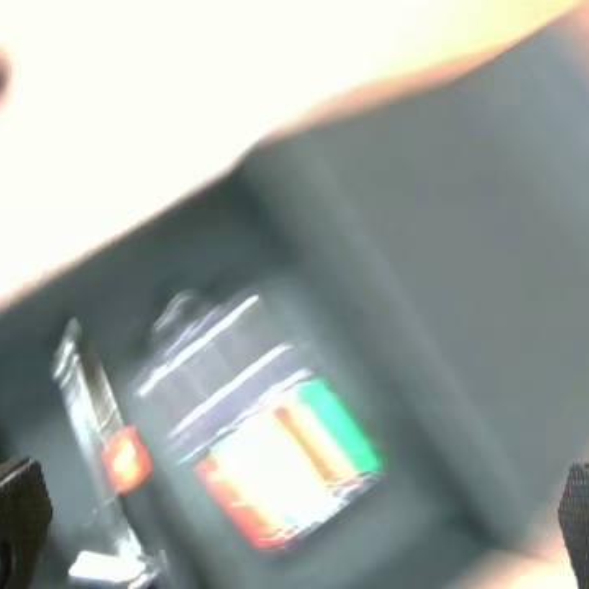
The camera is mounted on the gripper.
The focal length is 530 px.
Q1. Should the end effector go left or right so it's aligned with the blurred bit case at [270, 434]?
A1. left

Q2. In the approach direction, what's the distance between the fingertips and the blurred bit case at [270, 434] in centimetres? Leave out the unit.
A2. 14.4

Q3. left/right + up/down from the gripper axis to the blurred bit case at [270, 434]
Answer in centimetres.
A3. left by 1.9 and down by 10.7

